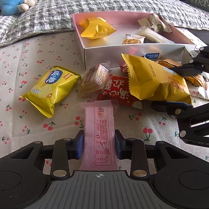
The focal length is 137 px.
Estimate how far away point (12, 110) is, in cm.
18.7
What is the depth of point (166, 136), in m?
0.16
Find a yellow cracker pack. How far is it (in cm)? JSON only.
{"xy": [50, 87], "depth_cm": 18.3}
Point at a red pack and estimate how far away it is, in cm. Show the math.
Position in the image: (118, 90)
Edges: (118, 103), (124, 77)
Size in the image = sqrt((124 - 118)^2 + (103 - 77)^2) = 27 px
Real size: about 3.6 cm
Depth = focal length * real size / size in the image = 137 * 3.6 / 27 = 18.3 cm
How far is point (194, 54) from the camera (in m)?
0.20
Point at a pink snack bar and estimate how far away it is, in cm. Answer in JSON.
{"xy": [99, 123], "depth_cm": 14.0}
